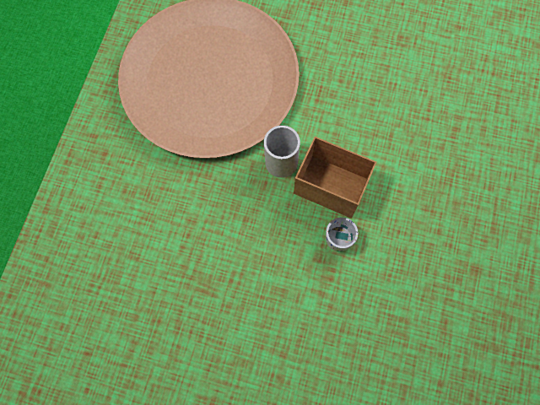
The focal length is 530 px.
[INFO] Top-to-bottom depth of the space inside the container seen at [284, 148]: 2.7 inches
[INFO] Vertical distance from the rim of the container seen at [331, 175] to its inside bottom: 2.6 inches
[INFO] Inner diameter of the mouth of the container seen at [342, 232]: 1.5 inches
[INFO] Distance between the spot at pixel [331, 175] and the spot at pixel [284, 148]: 3.1 inches
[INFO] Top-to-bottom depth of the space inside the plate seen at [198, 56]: 0.7 inches
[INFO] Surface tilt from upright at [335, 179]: 90 degrees
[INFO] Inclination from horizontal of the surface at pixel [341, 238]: 0 degrees
